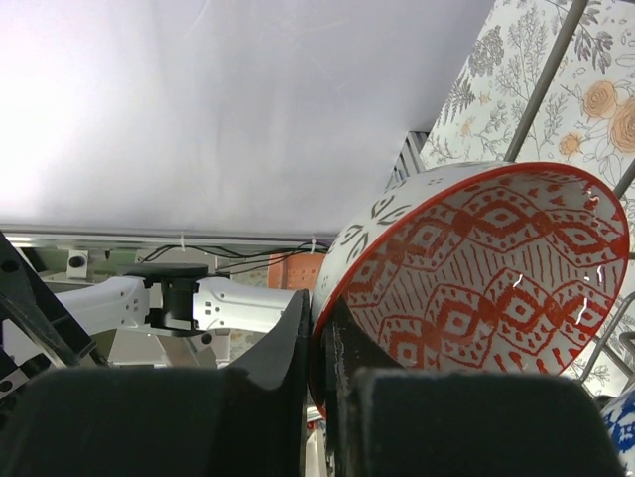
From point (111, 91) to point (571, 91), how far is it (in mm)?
546

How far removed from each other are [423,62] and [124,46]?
391 millimetres

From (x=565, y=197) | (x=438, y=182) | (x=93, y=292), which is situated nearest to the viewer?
(x=438, y=182)

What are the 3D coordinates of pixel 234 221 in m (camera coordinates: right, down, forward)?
(-0.169, -0.043, 0.759)

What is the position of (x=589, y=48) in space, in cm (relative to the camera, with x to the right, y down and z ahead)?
(21.7, -15.7, 31.0)

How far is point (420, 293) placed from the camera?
16.9 centimetres

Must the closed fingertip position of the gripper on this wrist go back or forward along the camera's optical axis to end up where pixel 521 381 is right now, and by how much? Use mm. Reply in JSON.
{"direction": "back", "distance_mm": 117}

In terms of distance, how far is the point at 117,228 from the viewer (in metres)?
0.74

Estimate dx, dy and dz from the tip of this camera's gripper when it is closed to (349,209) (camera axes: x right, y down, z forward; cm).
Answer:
(5.7, -8.5, 61.4)

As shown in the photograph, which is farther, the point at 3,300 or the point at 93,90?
the point at 93,90

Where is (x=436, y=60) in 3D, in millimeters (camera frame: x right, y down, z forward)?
(159, -253, 533)

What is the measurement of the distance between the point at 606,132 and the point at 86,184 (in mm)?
710

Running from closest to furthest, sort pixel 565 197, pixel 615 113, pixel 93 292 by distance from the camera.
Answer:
pixel 565 197 → pixel 615 113 → pixel 93 292

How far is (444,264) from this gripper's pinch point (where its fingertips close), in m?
0.06

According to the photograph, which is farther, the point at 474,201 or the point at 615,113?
the point at 615,113

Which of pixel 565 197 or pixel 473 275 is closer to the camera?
pixel 565 197

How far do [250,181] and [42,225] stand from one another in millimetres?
407

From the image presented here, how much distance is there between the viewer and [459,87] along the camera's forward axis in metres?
0.49

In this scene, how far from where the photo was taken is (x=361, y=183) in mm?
711

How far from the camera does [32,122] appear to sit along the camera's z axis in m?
0.55

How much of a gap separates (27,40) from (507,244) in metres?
0.59

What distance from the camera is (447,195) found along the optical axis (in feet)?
0.33

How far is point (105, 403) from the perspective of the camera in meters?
0.03

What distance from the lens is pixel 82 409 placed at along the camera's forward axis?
0.103ft

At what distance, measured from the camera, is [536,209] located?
0.15m

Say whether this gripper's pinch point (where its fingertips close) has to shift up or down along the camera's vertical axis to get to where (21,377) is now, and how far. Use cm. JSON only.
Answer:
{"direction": "down", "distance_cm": 6.0}

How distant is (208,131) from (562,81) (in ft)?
1.51
